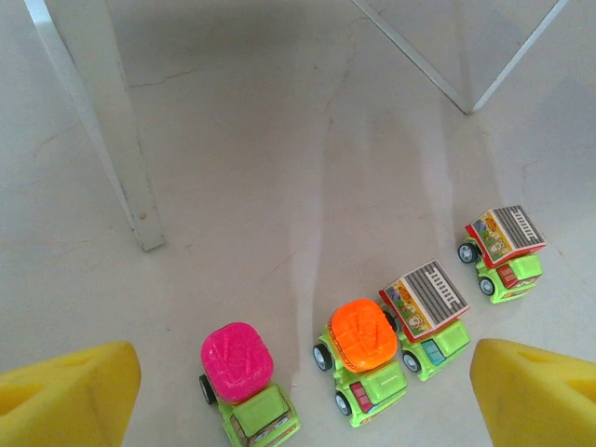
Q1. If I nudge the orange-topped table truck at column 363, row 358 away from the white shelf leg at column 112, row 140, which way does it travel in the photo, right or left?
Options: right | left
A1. right

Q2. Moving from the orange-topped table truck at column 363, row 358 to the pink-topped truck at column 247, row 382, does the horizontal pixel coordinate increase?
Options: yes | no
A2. no

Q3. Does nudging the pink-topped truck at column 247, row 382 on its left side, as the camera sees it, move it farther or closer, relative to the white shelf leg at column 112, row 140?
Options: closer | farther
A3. farther

